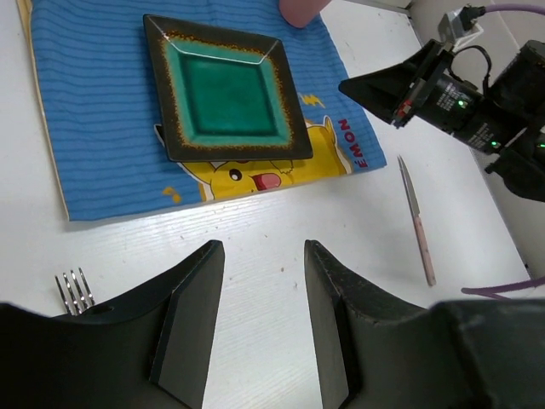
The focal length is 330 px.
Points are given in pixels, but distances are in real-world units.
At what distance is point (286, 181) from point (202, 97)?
155 mm

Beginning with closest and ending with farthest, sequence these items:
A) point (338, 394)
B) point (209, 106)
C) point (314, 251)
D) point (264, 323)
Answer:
point (338, 394), point (314, 251), point (264, 323), point (209, 106)

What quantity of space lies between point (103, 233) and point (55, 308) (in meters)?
0.08

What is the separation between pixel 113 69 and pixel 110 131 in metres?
0.08

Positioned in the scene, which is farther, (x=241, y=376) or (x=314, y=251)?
(x=241, y=376)

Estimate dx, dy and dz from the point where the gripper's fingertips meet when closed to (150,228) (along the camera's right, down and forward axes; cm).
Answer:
(-12.9, 0.5, 20.9)

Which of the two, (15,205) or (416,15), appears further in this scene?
(416,15)

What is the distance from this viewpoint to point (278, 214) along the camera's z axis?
443 millimetres

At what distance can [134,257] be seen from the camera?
1.122 ft

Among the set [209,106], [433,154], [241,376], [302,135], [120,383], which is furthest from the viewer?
[433,154]

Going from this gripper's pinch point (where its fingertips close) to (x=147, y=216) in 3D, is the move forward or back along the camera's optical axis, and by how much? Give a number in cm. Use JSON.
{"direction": "forward", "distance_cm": 21.2}

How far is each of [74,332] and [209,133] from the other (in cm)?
39.4

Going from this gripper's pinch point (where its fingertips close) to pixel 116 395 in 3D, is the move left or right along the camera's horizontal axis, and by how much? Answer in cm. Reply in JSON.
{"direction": "left", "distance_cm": 2.2}

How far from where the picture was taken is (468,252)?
24.35 inches

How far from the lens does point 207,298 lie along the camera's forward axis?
115mm

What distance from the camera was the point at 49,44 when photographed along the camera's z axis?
355mm

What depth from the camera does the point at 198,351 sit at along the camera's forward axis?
4.06 inches

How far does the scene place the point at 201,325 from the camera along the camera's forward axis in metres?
0.11

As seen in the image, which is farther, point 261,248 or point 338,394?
point 261,248

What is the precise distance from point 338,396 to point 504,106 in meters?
0.38

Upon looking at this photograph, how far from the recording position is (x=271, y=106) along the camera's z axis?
48.3 centimetres

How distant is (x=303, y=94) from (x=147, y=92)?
0.799 ft

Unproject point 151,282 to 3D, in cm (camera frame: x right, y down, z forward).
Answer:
(-3.5, 2.1, 9.5)

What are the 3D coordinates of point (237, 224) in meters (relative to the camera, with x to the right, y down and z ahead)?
(-0.046, 0.018, 0.410)

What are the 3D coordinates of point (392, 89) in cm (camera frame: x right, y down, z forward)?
(14.4, -14.7, 40.8)

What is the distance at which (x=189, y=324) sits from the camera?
93 mm

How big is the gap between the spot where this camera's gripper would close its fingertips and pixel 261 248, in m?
0.27
